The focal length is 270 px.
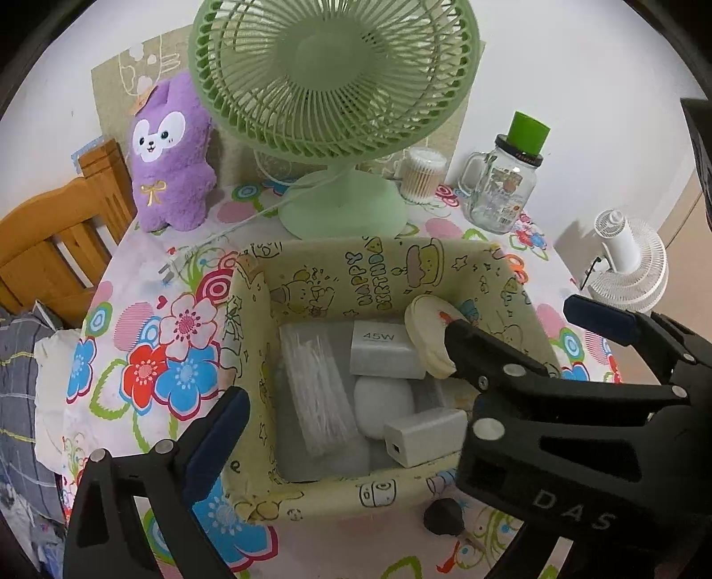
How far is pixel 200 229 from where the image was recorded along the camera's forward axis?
0.312m

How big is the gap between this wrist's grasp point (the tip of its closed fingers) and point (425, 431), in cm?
5.5

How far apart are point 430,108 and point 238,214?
0.280m

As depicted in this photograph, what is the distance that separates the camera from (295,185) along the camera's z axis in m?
0.341

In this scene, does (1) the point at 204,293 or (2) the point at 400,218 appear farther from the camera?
(2) the point at 400,218

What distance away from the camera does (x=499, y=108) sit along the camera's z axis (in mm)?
323

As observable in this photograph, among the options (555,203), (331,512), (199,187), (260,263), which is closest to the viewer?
(331,512)

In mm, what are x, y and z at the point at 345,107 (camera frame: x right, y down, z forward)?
(-10, -140, 149)

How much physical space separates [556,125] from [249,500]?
665 millimetres

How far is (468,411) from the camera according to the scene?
0.184 m

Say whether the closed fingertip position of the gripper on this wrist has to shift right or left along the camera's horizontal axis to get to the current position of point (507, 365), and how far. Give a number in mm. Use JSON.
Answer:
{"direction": "right", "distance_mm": 45}

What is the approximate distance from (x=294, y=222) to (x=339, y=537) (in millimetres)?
330

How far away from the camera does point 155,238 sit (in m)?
0.296

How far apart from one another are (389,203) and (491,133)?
0.843 ft

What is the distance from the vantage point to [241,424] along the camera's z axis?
9.6cm

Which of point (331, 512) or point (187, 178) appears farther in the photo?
point (187, 178)

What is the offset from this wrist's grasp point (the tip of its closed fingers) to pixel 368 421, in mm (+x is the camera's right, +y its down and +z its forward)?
(7, 43, 54)

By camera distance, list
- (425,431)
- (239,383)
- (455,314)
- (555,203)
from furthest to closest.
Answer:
1. (555,203)
2. (455,314)
3. (425,431)
4. (239,383)

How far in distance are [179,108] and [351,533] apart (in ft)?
1.526

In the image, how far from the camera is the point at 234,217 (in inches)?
12.96

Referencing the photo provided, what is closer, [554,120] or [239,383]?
[239,383]

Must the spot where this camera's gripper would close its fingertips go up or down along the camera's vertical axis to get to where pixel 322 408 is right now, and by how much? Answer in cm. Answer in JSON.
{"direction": "down", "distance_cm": 2.3}

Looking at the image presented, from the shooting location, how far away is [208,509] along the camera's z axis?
0.145m

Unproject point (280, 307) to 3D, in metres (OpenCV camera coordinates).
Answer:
(-0.062, -0.003, 0.209)

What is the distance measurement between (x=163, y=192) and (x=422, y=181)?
1.160 ft

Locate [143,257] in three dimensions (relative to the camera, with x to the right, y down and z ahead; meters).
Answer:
(-0.286, -0.073, 0.276)

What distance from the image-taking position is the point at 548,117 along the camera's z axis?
12.72 inches
